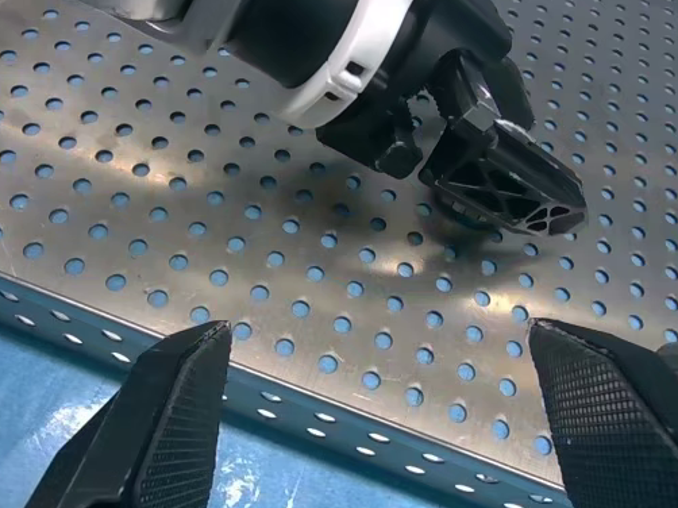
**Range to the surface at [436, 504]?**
Around 20.2 centimeters

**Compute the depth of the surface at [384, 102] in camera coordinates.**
Around 17.8 centimeters

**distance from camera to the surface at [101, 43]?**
Around 24.7 centimeters

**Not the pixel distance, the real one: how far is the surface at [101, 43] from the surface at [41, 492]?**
Around 23.8 centimeters

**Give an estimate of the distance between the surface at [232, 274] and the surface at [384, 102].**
Around 8.3 centimeters

